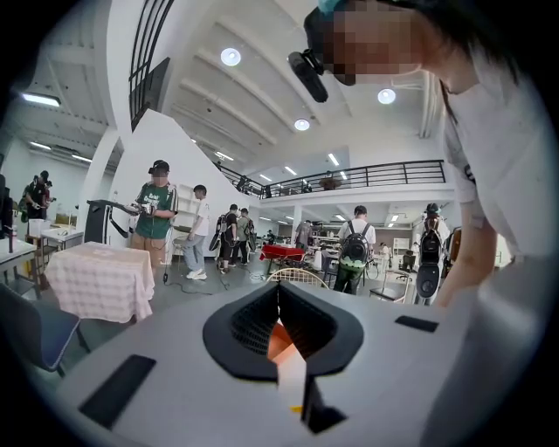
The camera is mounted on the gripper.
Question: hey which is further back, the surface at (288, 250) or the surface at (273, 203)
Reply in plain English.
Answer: The surface at (273, 203), it's more distant.

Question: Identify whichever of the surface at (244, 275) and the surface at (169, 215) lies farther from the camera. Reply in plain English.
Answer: The surface at (244, 275) is further away.

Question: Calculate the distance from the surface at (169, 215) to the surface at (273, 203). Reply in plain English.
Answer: They're about 4.86 m apart.

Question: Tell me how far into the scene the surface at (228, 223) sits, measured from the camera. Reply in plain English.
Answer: I'd estimate 2.99 m.

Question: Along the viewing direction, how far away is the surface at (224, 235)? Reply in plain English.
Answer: I'd say 3.01 m.

